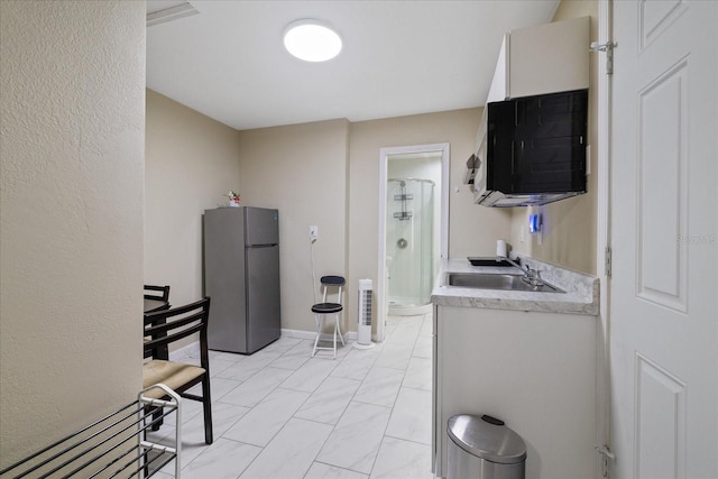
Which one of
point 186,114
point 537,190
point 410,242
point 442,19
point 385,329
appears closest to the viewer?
point 537,190

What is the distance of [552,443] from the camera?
130 centimetres

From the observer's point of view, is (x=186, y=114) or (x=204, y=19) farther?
(x=186, y=114)

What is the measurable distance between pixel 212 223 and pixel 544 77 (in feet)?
10.1

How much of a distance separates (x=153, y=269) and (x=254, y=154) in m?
1.82

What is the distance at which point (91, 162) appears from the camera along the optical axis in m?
0.93

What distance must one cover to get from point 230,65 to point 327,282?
2.22m

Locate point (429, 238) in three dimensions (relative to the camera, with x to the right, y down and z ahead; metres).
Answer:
(1.16, -0.02, 4.94)

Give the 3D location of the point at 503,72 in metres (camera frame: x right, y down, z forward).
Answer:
(0.74, -0.86, 1.54)

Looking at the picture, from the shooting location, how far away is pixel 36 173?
0.79 m

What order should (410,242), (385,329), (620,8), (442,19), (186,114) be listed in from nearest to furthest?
1. (620,8)
2. (442,19)
3. (186,114)
4. (385,329)
5. (410,242)

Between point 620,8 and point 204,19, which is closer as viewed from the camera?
point 620,8

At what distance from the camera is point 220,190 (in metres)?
3.54

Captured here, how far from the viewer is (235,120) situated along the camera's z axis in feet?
11.5

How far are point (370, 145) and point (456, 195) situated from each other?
1141 millimetres

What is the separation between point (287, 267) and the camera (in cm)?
365

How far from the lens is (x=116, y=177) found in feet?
3.30

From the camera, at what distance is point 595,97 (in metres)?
1.31

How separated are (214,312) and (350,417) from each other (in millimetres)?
1957

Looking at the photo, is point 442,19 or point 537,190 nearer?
point 537,190

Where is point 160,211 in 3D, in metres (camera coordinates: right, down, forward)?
(-1.88, -0.27, 2.82)

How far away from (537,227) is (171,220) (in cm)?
323

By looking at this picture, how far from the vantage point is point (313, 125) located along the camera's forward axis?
3.54 meters
